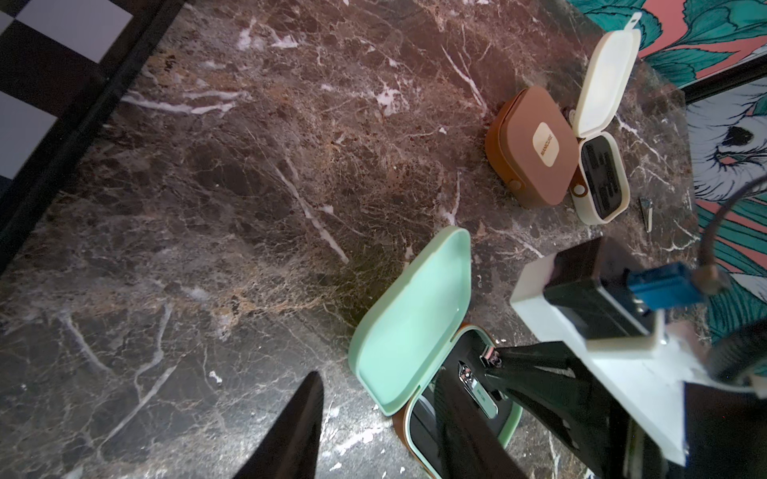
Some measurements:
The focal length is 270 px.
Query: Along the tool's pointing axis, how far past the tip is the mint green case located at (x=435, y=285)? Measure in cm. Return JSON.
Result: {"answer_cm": 7.7}
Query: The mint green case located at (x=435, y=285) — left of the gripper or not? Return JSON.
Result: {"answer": false}
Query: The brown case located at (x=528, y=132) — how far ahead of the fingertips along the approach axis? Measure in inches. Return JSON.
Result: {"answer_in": 9.3}
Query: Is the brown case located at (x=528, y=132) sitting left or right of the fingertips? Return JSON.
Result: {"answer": "right"}
